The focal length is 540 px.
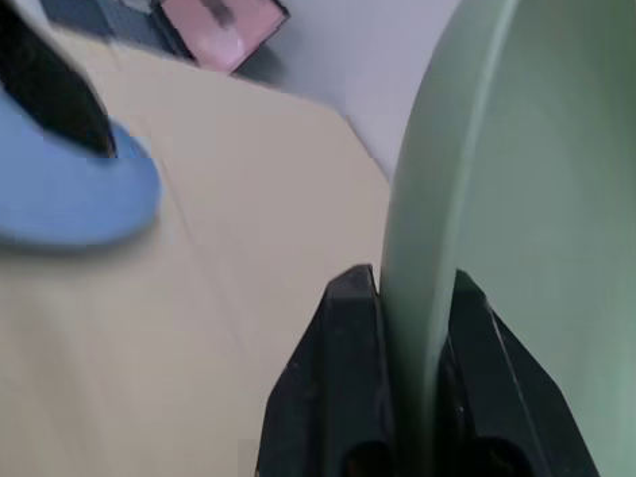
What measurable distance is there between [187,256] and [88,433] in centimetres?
17.1

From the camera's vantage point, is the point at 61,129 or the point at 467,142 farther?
the point at 61,129

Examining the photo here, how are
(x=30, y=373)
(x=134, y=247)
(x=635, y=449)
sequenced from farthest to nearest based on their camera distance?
(x=134, y=247) → (x=30, y=373) → (x=635, y=449)

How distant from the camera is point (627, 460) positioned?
0.573ft

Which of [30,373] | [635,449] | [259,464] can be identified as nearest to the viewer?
[259,464]

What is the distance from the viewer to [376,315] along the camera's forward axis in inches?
2.77

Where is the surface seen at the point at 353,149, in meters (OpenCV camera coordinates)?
(0.054, -0.135, 0.803)

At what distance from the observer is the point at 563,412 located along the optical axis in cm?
6.2

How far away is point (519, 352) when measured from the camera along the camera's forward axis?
0.221 feet

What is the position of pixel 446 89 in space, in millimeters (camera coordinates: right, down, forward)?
(18, -20, 72)

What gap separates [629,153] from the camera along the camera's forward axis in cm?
17.7

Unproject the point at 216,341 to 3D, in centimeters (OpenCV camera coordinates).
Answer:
(-7.4, 7.5, 39.7)

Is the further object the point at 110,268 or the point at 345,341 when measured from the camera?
the point at 110,268

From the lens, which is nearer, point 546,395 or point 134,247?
point 546,395

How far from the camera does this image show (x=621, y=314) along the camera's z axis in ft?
0.620

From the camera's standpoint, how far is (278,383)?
2.58 inches

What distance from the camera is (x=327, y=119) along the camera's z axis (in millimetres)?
832

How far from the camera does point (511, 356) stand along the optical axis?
67 millimetres

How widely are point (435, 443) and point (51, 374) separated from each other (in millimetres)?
310

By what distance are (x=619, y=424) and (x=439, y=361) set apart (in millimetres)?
150

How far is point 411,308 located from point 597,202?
0.451 ft

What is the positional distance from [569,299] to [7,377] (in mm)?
296

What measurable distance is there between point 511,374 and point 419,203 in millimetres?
24
